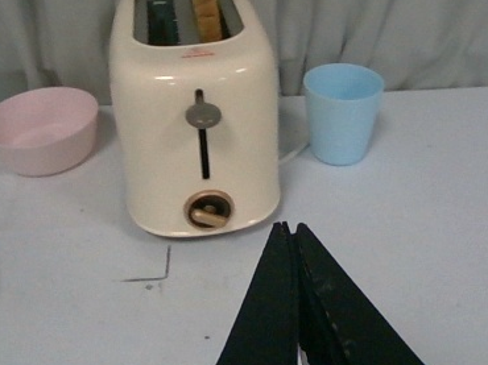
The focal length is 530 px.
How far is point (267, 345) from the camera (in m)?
0.067
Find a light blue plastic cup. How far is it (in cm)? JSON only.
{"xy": [344, 102], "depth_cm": 47.9}
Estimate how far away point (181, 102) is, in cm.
37.0
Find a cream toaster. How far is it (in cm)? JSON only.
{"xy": [194, 103], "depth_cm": 37.0}
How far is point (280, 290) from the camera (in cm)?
7.7
